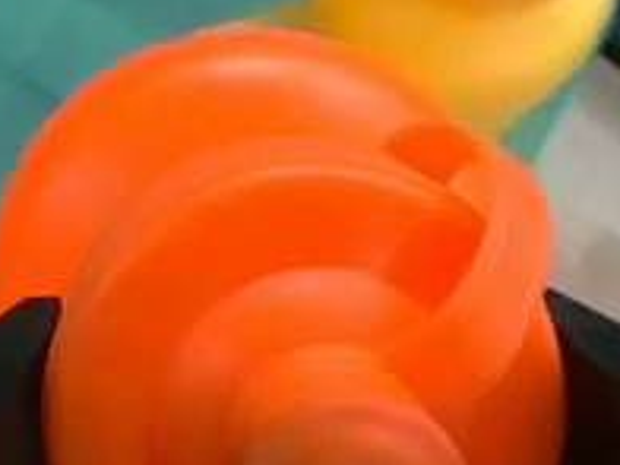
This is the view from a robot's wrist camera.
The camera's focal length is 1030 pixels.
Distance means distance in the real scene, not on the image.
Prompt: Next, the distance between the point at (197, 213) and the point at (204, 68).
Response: approximately 0.041 m

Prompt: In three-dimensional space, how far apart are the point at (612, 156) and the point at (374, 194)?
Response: approximately 0.311 m

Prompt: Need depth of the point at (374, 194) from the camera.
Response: approximately 0.093 m

